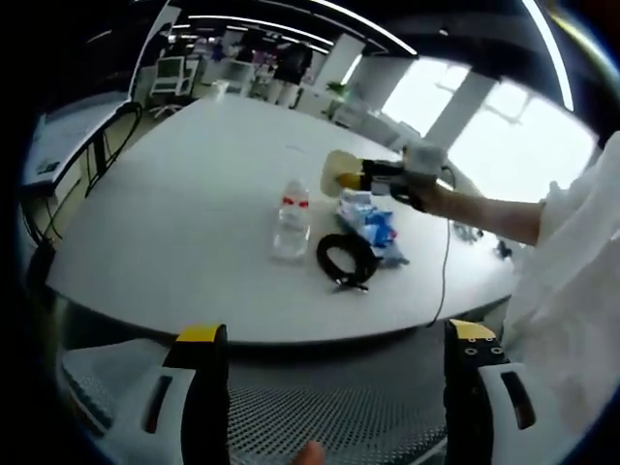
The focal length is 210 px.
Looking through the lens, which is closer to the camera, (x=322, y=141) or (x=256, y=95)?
(x=322, y=141)

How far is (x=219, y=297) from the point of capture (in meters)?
0.222

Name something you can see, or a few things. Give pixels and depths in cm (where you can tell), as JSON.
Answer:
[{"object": "white table", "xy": [174, 203], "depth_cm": 27.2}, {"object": "thin black cord", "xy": [445, 262]}, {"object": "paper cup", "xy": [337, 172], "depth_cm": 36.2}]

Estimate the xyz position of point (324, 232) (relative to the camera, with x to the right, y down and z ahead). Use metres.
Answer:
(-0.012, -0.014, 0.396)

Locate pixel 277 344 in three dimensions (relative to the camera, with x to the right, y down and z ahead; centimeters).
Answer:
(-6.4, 12.7, 22.0)

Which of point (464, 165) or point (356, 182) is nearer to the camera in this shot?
point (356, 182)

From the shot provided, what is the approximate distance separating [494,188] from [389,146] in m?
1.495

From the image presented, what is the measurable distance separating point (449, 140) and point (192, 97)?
3926mm

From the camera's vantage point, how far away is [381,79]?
3942 mm

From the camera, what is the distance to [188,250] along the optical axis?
23.9 centimetres

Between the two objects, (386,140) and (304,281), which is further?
(386,140)

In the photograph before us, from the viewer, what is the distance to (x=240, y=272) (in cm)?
26.0

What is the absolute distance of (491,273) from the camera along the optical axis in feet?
2.434

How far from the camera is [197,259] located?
23.9cm

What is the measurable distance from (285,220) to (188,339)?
0.828 ft

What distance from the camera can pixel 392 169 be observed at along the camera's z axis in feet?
1.223

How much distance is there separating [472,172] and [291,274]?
283.3cm

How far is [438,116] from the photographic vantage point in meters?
2.558
